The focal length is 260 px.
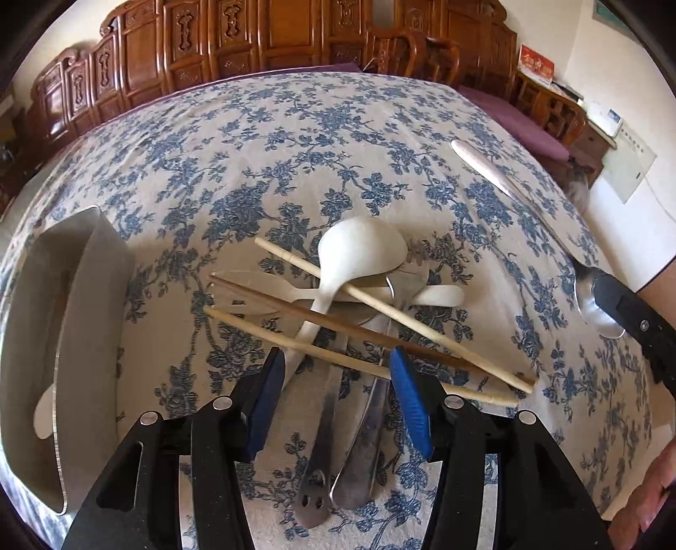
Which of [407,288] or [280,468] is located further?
[407,288]

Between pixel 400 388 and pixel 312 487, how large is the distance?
0.070m

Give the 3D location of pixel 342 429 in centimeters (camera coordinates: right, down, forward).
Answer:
(0.2, 7.2, 11.8)

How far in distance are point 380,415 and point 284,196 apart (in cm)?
17.2

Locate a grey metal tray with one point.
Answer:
(85, 296)

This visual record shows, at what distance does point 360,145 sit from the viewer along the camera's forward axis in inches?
9.61

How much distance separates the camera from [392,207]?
0.647 feet

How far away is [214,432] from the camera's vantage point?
0.198 ft

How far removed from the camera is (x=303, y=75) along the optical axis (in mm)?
396

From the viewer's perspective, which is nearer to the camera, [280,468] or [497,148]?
[280,468]

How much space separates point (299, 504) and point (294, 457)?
0.027 meters

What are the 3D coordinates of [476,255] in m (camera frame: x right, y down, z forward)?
(0.107, -0.025, 0.179)

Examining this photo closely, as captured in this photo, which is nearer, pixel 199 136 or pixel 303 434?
pixel 303 434

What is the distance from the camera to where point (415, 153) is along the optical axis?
0.807 feet

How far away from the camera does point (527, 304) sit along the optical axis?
0.160m

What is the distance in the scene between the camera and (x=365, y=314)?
0.492 feet

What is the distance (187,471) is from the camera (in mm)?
97

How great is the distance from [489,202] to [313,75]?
0.442 m

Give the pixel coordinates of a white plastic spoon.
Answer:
(359, 250)
